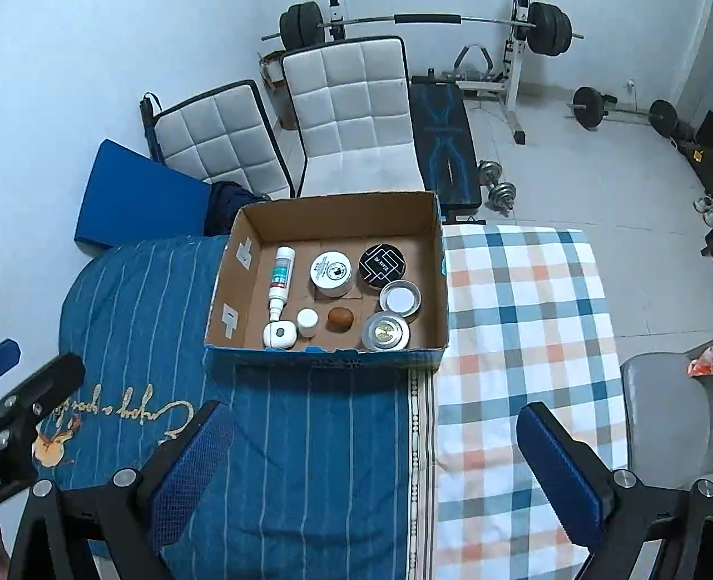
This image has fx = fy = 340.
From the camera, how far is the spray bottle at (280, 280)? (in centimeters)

about 56.9 centimeters

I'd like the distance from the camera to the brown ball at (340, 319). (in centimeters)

about 53.2 centimeters

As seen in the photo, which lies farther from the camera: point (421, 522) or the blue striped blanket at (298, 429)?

the blue striped blanket at (298, 429)

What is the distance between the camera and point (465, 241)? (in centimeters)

about 58.7 centimeters

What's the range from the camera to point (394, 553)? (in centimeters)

about 37.7 centimeters

